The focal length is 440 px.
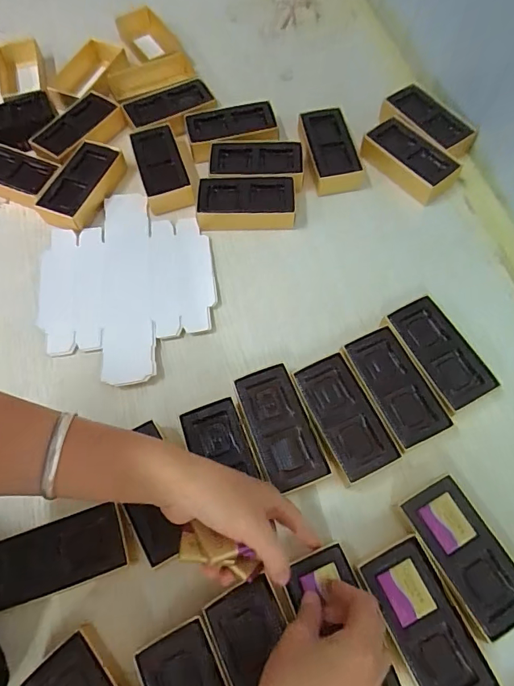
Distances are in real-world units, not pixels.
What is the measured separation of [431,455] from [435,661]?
16.0 cm

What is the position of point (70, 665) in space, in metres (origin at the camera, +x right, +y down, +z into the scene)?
(-0.140, 0.243, 0.332)

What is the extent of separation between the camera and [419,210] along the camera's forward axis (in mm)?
525

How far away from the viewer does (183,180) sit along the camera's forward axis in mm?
532

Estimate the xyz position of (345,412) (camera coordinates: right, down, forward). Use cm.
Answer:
(8.2, 6.4, 40.7)

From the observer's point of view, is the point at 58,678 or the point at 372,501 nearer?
the point at 58,678

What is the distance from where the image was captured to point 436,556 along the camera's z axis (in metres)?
0.356

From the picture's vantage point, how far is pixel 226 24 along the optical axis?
2.665 feet

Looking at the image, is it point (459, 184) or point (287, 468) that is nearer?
point (287, 468)

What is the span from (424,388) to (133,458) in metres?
0.271

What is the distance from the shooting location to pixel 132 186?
0.551m

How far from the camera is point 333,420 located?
0.404 meters

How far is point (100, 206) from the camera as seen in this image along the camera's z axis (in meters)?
0.548

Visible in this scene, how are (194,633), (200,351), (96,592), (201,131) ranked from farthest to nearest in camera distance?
(201,131) > (200,351) > (96,592) > (194,633)

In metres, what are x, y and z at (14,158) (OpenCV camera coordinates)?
(-0.303, -0.230, 0.552)

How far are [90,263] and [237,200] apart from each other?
0.188m

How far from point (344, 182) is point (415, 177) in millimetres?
87

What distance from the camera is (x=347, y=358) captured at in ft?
1.404

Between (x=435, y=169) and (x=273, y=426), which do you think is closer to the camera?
(x=273, y=426)

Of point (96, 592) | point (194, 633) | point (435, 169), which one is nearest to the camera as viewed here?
point (194, 633)

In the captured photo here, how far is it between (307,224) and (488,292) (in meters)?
0.216

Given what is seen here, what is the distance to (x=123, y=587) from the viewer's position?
38.3 cm

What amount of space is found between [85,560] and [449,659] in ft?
0.959
